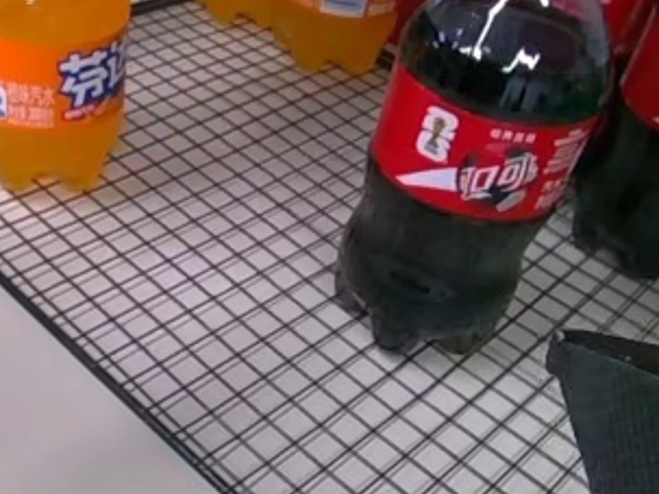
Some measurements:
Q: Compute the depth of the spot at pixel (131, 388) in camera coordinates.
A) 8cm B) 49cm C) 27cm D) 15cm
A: C) 27cm
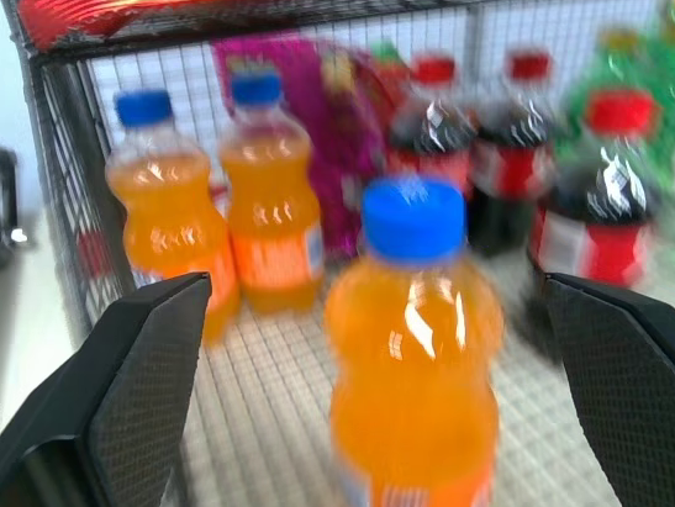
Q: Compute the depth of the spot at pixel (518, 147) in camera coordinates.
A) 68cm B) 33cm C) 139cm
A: B) 33cm
